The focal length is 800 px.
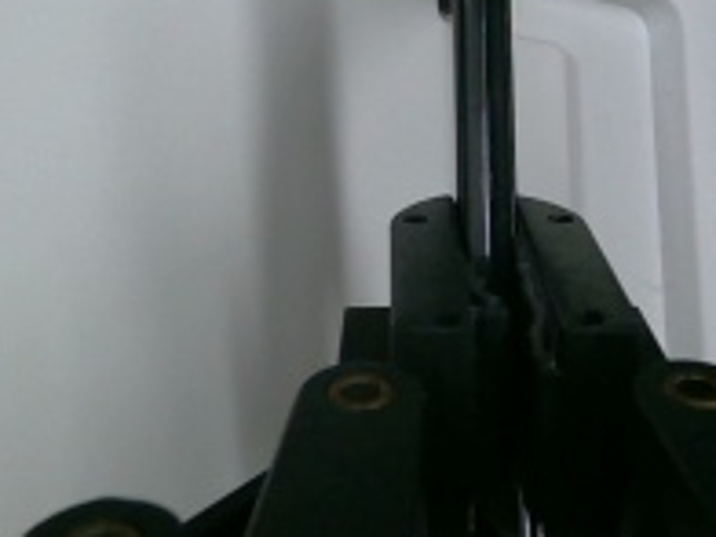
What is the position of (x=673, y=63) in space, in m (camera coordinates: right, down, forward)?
(0.100, -0.064, 0.240)

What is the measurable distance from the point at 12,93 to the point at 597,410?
13.9 centimetres

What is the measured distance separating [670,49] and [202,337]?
17.0 centimetres

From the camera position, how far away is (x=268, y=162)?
18.8 centimetres

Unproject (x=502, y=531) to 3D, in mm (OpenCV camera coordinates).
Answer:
(16, 28, 87)

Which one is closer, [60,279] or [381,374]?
[381,374]

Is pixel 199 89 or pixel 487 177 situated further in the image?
pixel 199 89

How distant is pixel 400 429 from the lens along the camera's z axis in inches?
2.65

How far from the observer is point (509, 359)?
0.292 ft

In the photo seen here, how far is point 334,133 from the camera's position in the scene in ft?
0.643

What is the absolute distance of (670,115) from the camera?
0.781 feet

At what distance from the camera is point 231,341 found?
0.179 metres

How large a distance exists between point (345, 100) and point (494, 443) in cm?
12.8

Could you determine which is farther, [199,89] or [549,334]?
[199,89]

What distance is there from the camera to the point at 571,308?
8.0 centimetres

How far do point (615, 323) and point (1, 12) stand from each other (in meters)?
0.147

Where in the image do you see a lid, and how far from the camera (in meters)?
(155, 136), 0.177 meters

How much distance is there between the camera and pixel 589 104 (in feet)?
0.759
